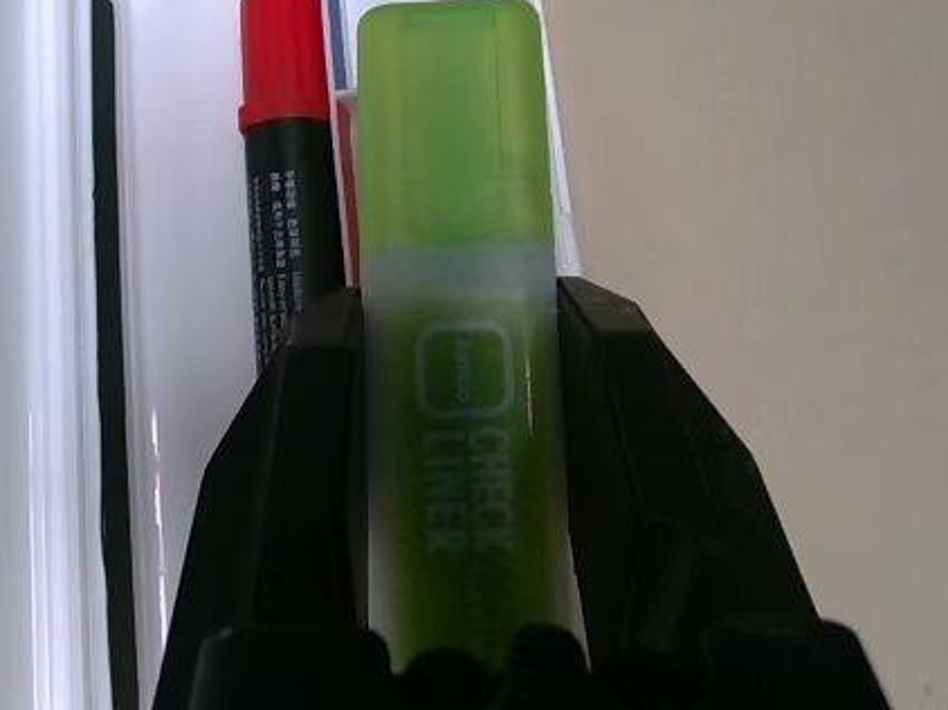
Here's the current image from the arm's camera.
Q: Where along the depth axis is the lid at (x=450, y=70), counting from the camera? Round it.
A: about 11 centimeters
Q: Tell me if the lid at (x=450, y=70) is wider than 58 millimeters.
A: no
